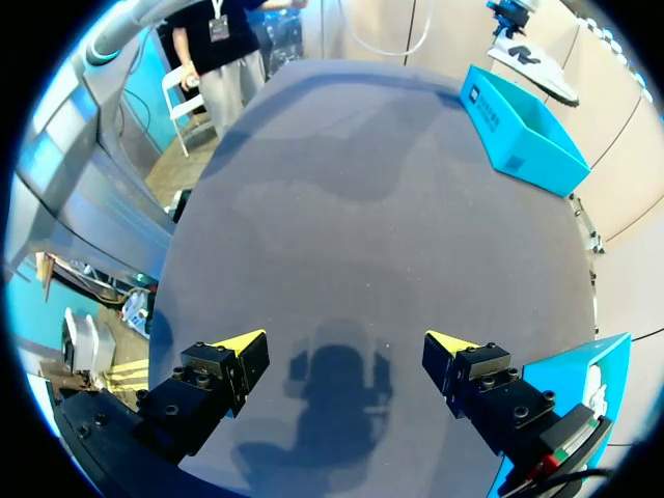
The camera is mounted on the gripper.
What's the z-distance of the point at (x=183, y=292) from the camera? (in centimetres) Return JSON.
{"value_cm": 28}
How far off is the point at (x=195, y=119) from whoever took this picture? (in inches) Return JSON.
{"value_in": 63}
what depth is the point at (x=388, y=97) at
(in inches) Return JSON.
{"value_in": 19}
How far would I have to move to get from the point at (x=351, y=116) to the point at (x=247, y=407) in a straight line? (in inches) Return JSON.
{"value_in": 23}
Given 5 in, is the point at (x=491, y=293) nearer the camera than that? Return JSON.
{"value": false}
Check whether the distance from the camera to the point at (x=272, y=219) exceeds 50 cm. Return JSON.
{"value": false}
